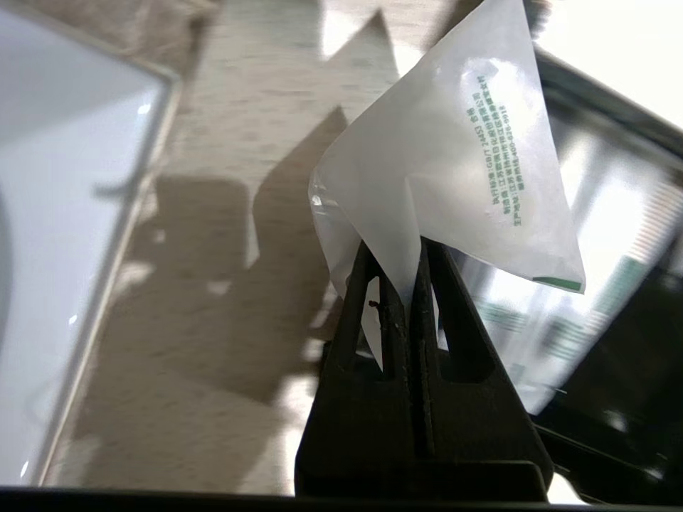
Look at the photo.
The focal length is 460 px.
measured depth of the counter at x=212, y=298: 22 cm
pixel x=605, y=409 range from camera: 23 cm
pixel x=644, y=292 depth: 21 cm
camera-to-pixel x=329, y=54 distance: 20 cm
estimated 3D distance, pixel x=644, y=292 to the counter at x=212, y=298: 21 cm
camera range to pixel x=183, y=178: 21 cm
